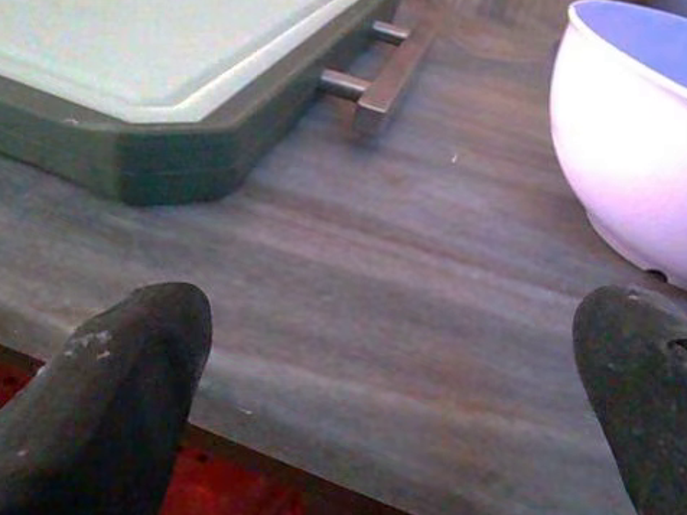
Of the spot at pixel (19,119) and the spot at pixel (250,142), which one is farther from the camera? spot at pixel (250,142)
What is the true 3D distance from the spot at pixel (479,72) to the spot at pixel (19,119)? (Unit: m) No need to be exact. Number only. 0.25
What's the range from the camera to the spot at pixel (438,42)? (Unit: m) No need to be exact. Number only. 0.37
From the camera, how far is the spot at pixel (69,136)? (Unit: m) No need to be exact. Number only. 0.15
